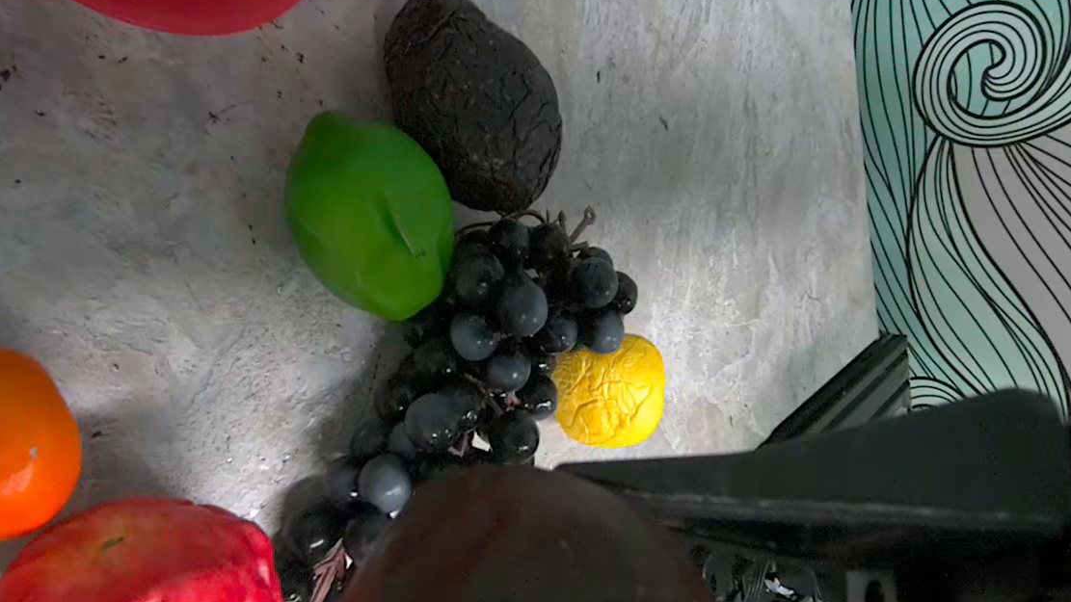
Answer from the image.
In a Cartesian frame with y pointing up over the image, would subtracting the y of the avocado from the y of the green lime give a negative or positive number? negative
If the robot turns its camera a little to the left, does the green lime move toward the middle of the view? yes
A curtain is lowered over the photo from its top edge. Which of the green lime or the avocado gets covered first? the avocado
